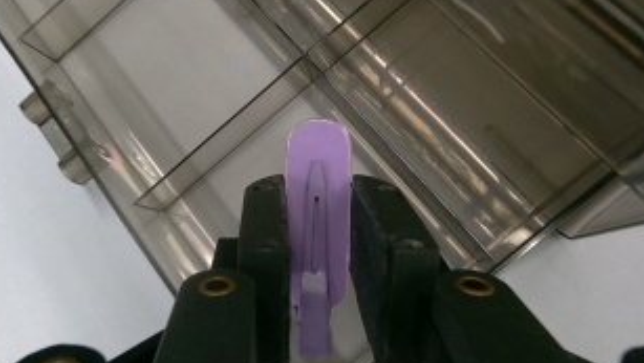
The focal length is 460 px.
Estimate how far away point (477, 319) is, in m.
0.062
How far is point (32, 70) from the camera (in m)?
0.136
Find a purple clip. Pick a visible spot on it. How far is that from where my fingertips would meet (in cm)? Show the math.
Where the fingertips would meet: pixel (318, 217), depth ≈ 11.2 cm
Purple clip: pixel (317, 154), depth ≈ 9.0 cm
Forward = object depth - fingertip depth = 9.0 - 11.2 = -2.2 cm
Right of the fingertips ≈ -0.2 cm
Down from the fingertips ≈ -1.4 cm
Distance = sqrt(forward^2 + right^2 + down^2) = sqrt((-2.2)^2 + (-0.2)^2 + (-1.4)^2) = 2.6 cm
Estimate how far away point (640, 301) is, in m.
0.119
